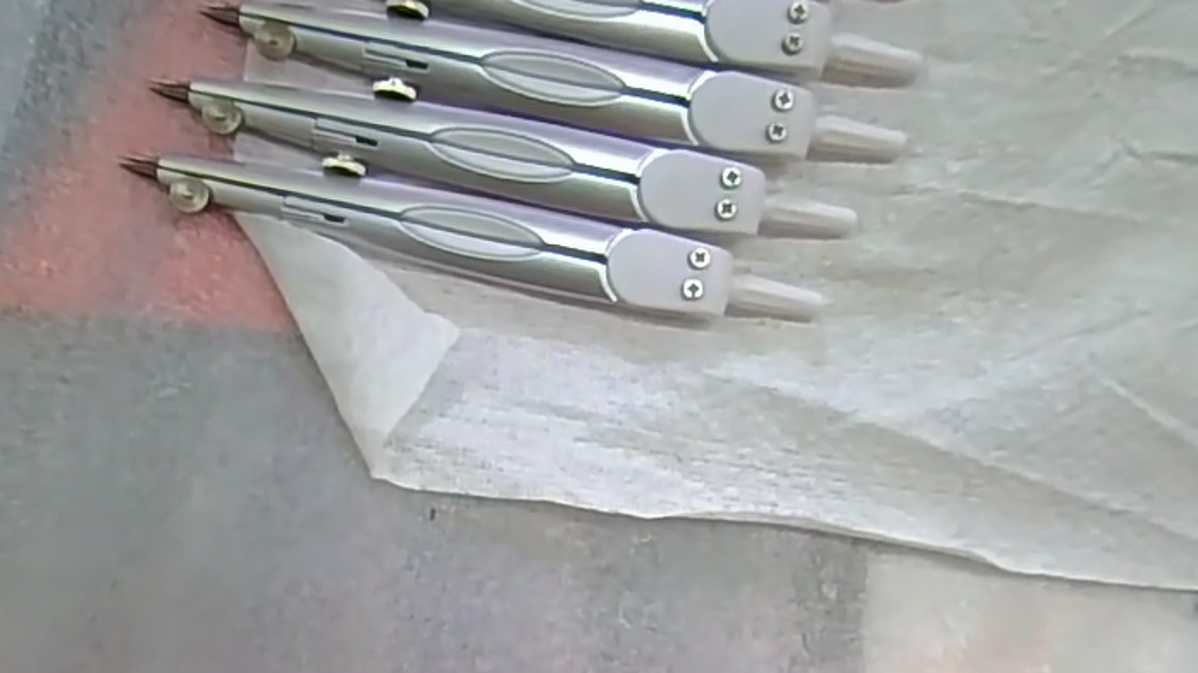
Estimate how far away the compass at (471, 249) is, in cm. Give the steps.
Edge pixels: (122, 165), (824, 302)
Physical span ≈ 13.3 cm
Span in the image = √((824 − 122)² + (302 − 165)²) = 715 px
Focal length ≈ 970 px
Distance = focal length × physical span / span in the image = 970 × 13.3 / 715 = 18.0 cm
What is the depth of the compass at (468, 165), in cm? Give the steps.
Edge pixels: (153, 90), (854, 224)
Physical span ≈ 13.3 cm
Span in the image = √((854 − 153)² + (224 − 90)²) = 714 px
Distance = focal length × physical span / span in the image = 970 × 13.3 / 714 = 18.1 cm
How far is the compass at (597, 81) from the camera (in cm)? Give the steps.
Edge pixels: (205, 14), (905, 138)
Physical span ≈ 13.3 cm
Span in the image = √((905 − 205)² + (138 − 14)²) = 711 px
Distance = focal length × physical span / span in the image = 970 × 13.3 / 711 = 18.1 cm
